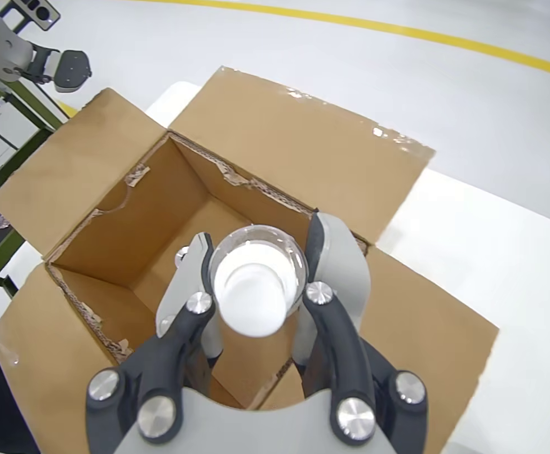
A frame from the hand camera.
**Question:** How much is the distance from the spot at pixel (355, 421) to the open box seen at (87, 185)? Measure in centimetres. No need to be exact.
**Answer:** Approx. 39 cm

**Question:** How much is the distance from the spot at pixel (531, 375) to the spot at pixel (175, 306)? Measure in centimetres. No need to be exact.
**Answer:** Approx. 43 cm

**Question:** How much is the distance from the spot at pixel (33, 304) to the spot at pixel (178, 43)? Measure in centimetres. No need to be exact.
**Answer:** Approx. 221 cm

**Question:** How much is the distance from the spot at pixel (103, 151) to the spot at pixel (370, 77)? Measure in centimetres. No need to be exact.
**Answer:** Approx. 151 cm

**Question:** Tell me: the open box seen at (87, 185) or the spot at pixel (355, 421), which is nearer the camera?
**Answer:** The spot at pixel (355, 421)

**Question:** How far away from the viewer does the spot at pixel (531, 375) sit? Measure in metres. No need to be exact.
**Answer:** Approx. 0.30 m

